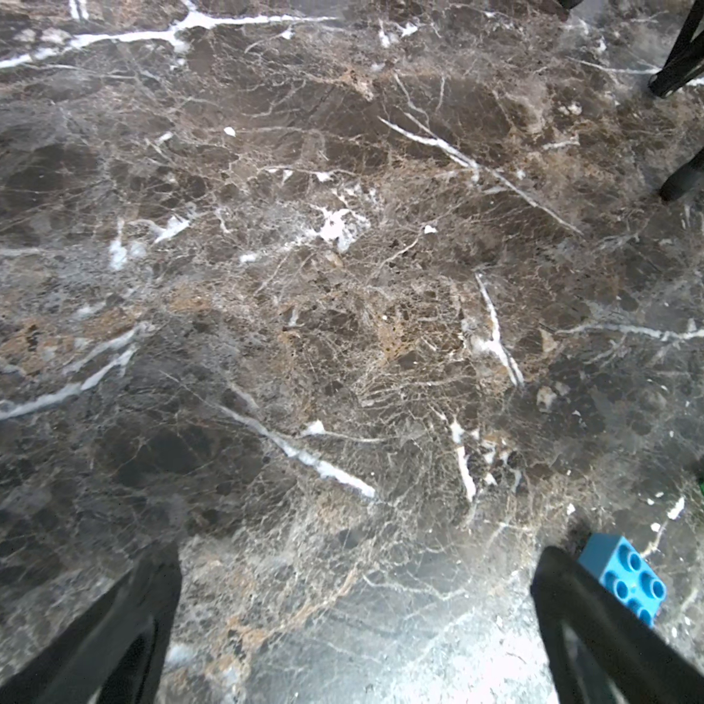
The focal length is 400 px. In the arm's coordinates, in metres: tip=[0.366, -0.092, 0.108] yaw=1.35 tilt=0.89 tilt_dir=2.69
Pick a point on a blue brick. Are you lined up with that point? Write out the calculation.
Blue brick: pixel (611, 558)
Where the gripper would land if it went straight down: (294, 541)
Error right in the picture ≈ 0.157 m
Error up in the picture ≈ -0.010 m
Picture right, in the arm's axes = (cos(yaw), sin(yaw)) = (cos(1.35), sin(1.35)) = (0.219, 0.976)
Picture up, in the arm's axes = (-sin(yaw), cos(yaw)) = (-0.976, 0.219)
Move = error right × picture right + error up × picture up = 0.157 × (0.219, 0.976) + (-0.010) × (-0.976, 0.219) = (0.044, 0.151) m
Target = tip + move = (0.366, -0.092) + (0.044, 0.151) = (0.410, 0.059) m
Distance to move = √(0.044² + 0.151²) = 0.157 m
Lined up (within 0.02 m)? 0.157 ≥ 0.02, so no
